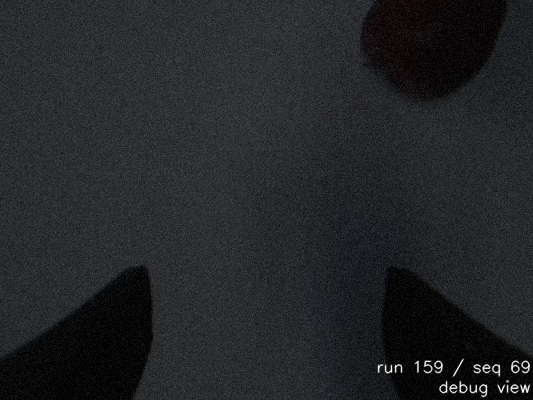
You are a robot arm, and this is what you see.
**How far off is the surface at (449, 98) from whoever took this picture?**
About 29.5 centimetres

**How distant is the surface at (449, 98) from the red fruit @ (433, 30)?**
About 8.4 centimetres

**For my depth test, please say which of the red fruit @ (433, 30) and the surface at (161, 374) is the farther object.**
The surface at (161, 374)

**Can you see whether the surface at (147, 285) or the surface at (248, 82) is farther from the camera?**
The surface at (248, 82)

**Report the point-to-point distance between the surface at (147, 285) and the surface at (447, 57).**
About 19.2 centimetres

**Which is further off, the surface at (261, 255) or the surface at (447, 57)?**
The surface at (261, 255)

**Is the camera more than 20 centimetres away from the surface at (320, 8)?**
Yes

